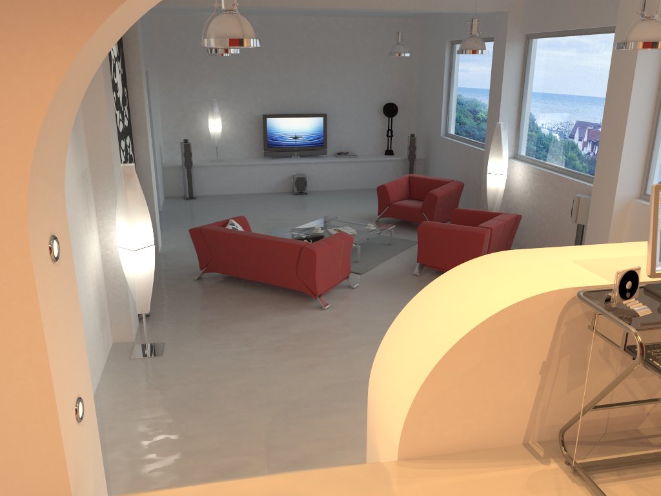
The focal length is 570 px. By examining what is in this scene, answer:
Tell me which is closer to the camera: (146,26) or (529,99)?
(529,99)

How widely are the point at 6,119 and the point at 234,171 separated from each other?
1014 cm

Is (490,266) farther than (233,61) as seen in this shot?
No

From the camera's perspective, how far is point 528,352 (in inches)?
94.5

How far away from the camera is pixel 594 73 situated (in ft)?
22.6

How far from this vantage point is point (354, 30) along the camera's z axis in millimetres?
11963

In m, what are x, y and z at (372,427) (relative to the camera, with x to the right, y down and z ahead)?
(0.21, 0.89, 2.84)

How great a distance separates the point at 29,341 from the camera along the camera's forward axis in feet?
6.50

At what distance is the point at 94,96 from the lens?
193 inches

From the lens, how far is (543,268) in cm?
255

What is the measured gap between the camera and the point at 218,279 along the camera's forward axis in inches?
284

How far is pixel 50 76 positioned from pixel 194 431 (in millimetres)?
3151

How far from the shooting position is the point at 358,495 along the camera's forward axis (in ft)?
7.36

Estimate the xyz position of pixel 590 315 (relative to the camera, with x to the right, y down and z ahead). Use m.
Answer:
(1.09, 0.28, 2.40)

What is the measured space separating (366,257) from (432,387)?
569 centimetres

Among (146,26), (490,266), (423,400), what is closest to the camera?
(423,400)

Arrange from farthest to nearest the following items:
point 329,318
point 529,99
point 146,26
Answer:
point 146,26
point 529,99
point 329,318

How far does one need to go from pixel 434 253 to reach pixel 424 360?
4933 millimetres

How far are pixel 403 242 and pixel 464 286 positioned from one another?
613 centimetres

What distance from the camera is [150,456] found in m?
3.99

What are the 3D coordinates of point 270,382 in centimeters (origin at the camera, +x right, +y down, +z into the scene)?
(-52, 115, 492)

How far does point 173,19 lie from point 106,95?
711 cm

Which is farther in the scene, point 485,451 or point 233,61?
point 233,61
